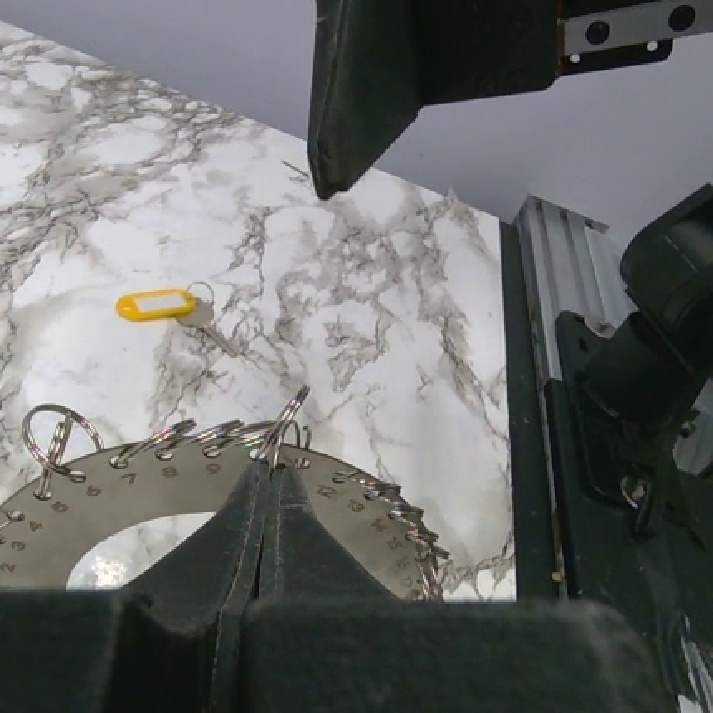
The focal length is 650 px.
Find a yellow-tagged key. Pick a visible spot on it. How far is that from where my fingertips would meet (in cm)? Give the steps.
Where the fingertips would meet: at (273, 479), depth ≈ 14.9 cm
Yellow-tagged key: at (173, 302), depth ≈ 39.8 cm
Forward = object depth - fingertip depth = 39.8 - 14.9 = 24.9 cm
Right of the fingertips ≈ -7.2 cm
Down from the fingertips ≈ -7.7 cm
Total distance = sqrt(forward^2 + right^2 + down^2) = sqrt(24.9^2 + (-7.2)^2 + (-7.7)^2) = 27.0 cm
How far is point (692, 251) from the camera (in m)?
0.368
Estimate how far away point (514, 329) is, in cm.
51.1
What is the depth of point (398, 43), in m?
0.169
